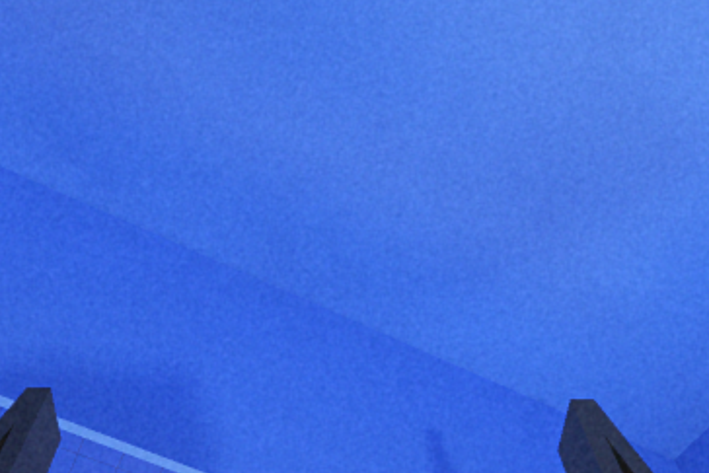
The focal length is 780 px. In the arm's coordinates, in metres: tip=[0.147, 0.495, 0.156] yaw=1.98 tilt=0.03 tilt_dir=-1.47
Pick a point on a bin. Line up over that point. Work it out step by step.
Bin: at (357, 174)
Going straight down, the gripper lands at: (324, 178)
Gap right in the picture ~ 0.008 m
Gap up in the picture ~ 0.001 m
Picture right, in the arm's axes = (cos(yaw), sin(yaw)) = (cos(1.98), sin(1.98)) = (-0.398, 0.917)
Picture up, in the arm's axes = (-sin(yaw), cos(yaw)) = (-0.917, -0.398)
Move = gap right * picture right + gap up * picture up = 0.008 * (-0.398, 0.917) + 0.001 * (-0.917, -0.398) = (-0.004, 0.007) m
Goal = tip + move = (0.147, 0.495) + (-0.004, 0.007) = (0.143, 0.502) m
Length of the move = sqrt((-0.004)**2 + 0.007**2) = 0.008 m
Lined up to begin with (within 0.02 m)? 0.008 < 0.02, so yes
